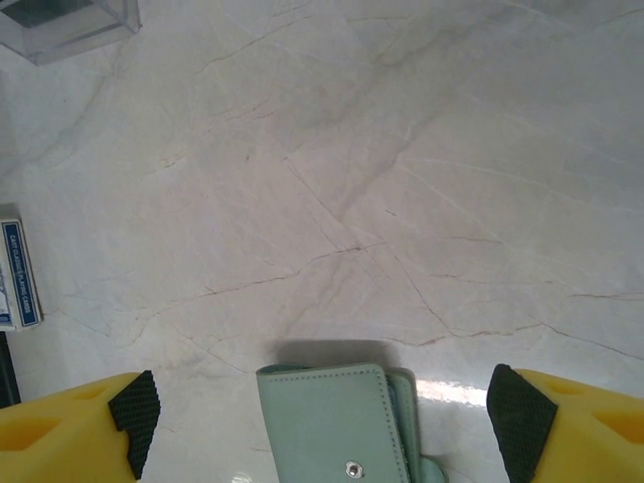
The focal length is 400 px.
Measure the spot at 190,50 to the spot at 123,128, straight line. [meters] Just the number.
0.071
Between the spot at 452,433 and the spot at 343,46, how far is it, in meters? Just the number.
0.183
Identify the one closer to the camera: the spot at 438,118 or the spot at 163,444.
spot at 438,118
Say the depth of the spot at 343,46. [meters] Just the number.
0.176
